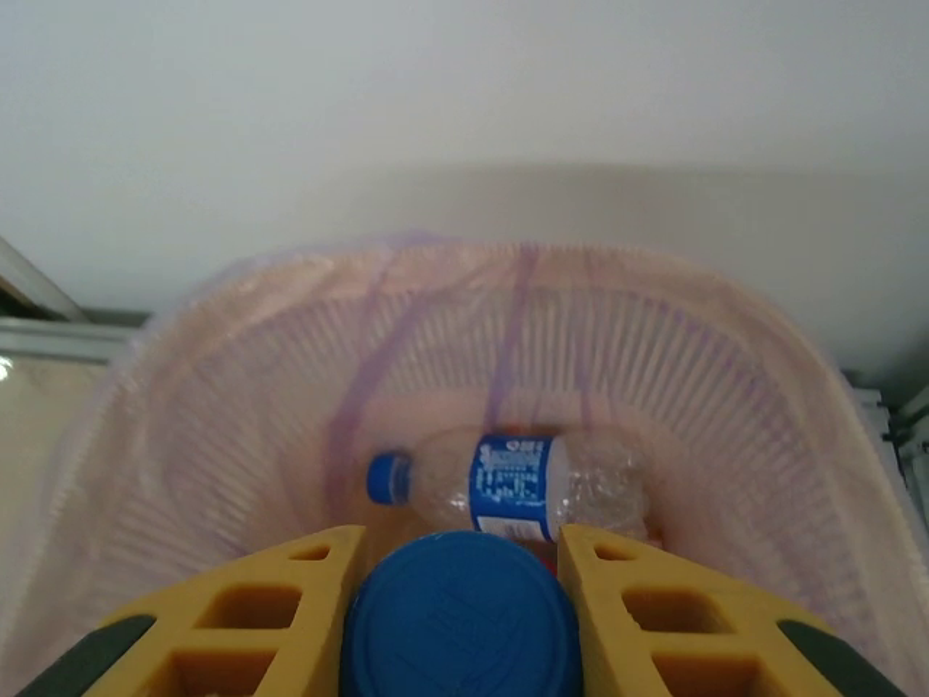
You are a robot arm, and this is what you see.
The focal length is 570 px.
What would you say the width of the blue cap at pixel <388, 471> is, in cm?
2.5 centimeters
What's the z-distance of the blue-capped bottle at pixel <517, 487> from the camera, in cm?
29.2 centimeters
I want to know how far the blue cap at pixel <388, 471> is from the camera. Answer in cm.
34.2 centimeters
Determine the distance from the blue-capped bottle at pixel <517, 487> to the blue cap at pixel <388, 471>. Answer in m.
0.088 meters
